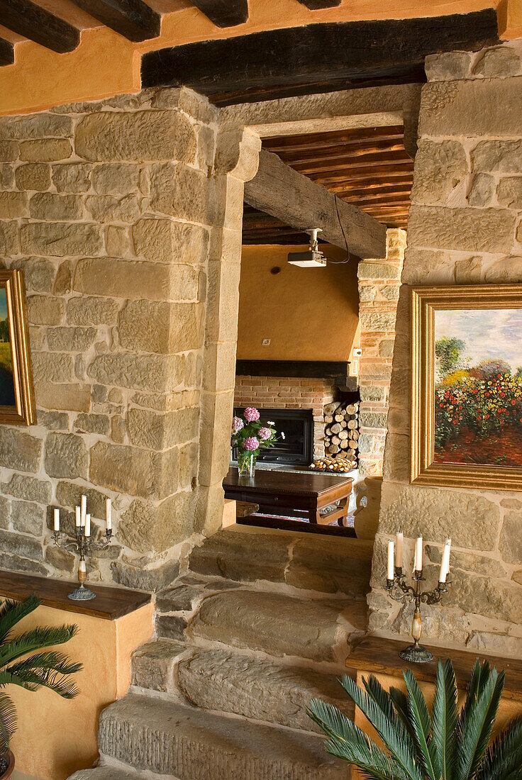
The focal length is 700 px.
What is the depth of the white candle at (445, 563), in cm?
247.7
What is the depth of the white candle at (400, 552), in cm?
262.1
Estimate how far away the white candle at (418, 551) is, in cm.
254.9
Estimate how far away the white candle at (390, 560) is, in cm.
254.1
